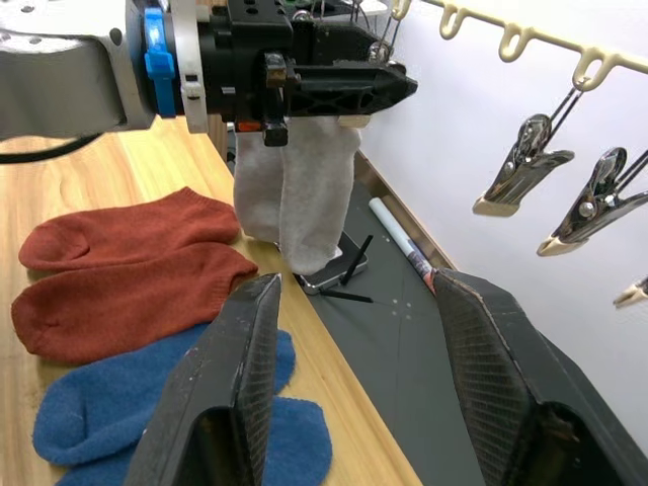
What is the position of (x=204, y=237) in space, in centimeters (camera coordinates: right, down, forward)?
(-12.3, -0.2, 40.5)

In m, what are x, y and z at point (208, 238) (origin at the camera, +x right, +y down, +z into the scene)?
(-0.119, -0.001, 0.408)

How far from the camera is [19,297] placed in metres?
0.291

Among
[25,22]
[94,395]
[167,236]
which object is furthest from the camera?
[167,236]

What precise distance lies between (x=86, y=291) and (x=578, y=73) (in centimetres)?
36.3

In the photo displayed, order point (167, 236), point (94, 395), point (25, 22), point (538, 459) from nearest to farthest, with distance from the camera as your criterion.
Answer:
point (538, 459), point (25, 22), point (94, 395), point (167, 236)

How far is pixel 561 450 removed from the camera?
59 mm

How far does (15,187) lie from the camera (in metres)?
0.426

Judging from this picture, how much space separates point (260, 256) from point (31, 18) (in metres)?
0.290

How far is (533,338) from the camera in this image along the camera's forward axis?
6.7cm

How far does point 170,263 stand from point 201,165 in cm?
18.3

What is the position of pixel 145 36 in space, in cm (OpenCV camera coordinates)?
(-8.0, -9.1, 17.6)

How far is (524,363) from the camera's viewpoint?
2.47 inches

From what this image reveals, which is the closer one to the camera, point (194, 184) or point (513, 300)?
point (513, 300)

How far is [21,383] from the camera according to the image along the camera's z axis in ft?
0.929

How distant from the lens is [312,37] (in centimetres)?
20.9

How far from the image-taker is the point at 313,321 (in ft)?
1.267

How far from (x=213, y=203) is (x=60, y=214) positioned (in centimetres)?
15.6

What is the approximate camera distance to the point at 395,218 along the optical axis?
1364 millimetres

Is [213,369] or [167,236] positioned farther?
[167,236]

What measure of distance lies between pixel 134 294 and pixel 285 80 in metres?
0.251

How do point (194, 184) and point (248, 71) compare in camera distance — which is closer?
point (248, 71)
